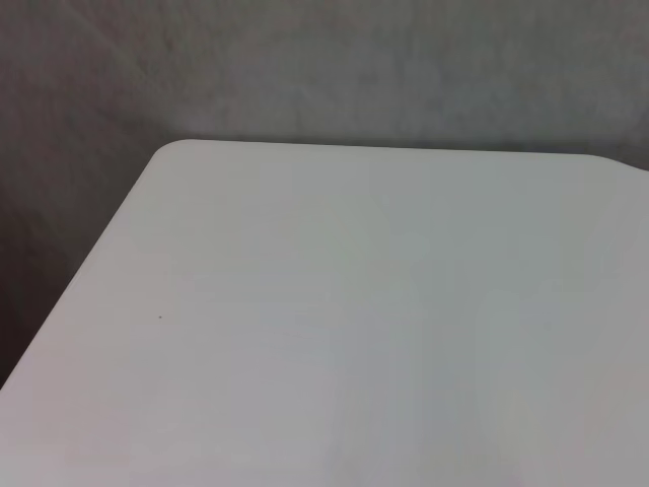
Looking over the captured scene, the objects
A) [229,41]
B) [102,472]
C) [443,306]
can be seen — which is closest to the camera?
[102,472]

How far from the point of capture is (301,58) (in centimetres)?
52.9

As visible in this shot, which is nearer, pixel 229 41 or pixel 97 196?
pixel 229 41

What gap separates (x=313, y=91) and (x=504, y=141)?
0.175 m

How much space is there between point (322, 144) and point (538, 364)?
301mm

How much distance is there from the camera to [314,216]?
0.492 meters

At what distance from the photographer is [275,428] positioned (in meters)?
0.340

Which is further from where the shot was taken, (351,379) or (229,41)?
(229,41)

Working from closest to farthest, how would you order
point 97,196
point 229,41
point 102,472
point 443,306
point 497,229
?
1. point 102,472
2. point 443,306
3. point 497,229
4. point 229,41
5. point 97,196

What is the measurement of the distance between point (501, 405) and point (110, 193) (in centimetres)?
47.7

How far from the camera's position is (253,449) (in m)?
0.330

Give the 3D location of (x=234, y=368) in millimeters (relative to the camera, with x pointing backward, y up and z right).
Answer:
(-374, -74, -50)

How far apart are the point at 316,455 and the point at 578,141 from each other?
0.373 metres

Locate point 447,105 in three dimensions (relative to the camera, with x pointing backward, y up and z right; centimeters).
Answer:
(-53.8, 12.3, 11.3)

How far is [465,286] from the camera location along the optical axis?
1.379 ft

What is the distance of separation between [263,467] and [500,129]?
36.5cm

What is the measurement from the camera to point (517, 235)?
459mm

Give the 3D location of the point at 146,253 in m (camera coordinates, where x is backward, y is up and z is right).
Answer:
(-0.467, -0.005, -0.129)

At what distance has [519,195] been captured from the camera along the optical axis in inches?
19.62

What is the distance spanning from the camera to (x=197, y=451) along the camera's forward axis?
33.1 cm

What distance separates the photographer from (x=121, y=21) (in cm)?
53.1

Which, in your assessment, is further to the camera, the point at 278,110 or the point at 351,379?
the point at 278,110

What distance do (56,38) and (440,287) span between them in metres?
0.399
